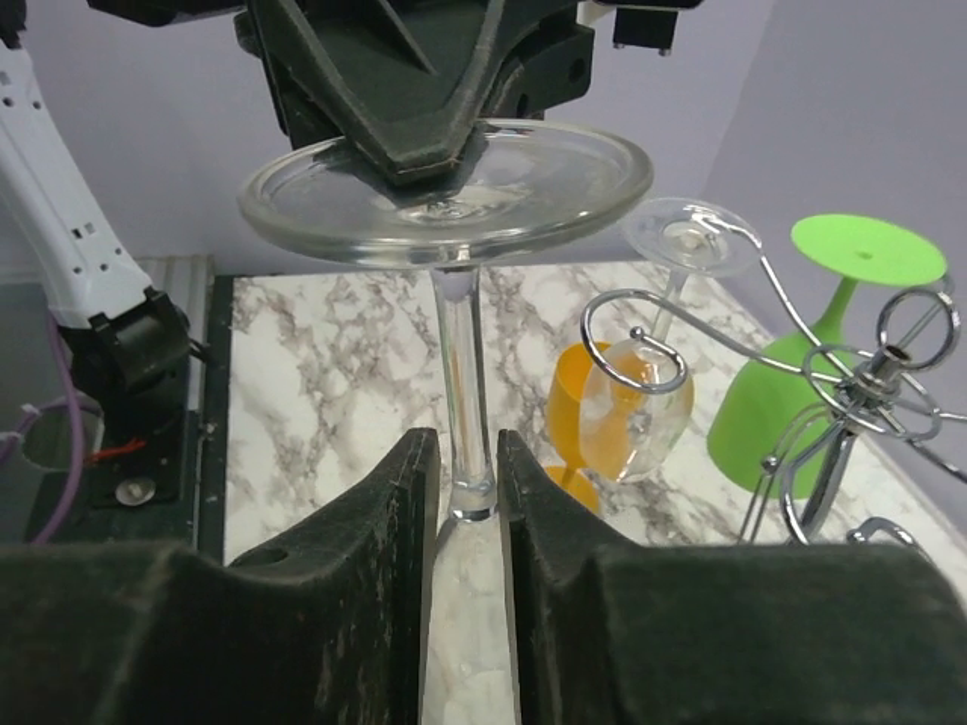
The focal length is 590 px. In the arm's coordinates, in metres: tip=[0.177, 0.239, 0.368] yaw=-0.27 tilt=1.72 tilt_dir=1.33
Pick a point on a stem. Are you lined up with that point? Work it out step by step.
Stem: pixel (455, 286)
Spot straight below the gripper: (464, 444)
Offset right in the image: about -0.008 m
Offset up in the image: about -0.008 m (measured in the arm's xy plane; from this camera angle, the point appears above the landing spot)
Image right, in the arm's axes = (cos(yaw), sin(yaw)) = (cos(-0.27), sin(-0.27)) = (0.964, -0.267)
Image up, in the arm's axes = (-sin(yaw), cos(yaw)) = (0.267, 0.964)
Move = offset right * image right + offset up * image up = -0.008 * (0.964, -0.267) + (-0.008) * (0.267, 0.964) = (-0.010, -0.006) m
New position = tip + move = (0.177, 0.239) + (-0.010, -0.006) = (0.167, 0.233) m
Length of the move = sqrt((-0.010)^2 + (-0.006)^2) = 0.012 m
Lined up (within 0.02 m)? 0.012 < 0.02, so yes
